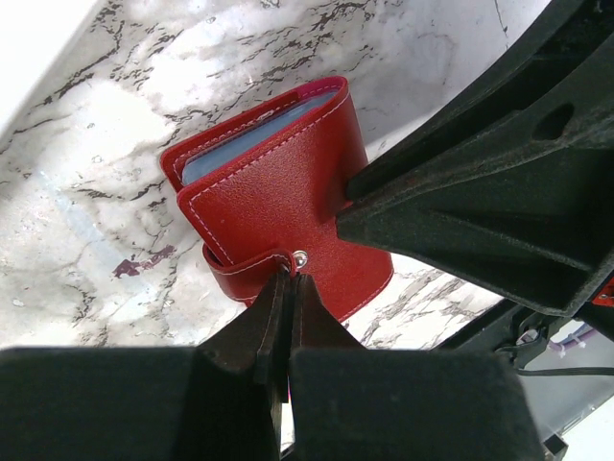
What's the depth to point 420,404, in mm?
31 mm
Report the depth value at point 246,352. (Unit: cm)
7.3 cm
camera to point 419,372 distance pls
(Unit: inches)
1.3 in
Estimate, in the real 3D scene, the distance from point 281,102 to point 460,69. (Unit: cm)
9.3 cm
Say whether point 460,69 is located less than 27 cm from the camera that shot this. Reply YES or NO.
YES
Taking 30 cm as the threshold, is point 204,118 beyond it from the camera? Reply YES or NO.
NO
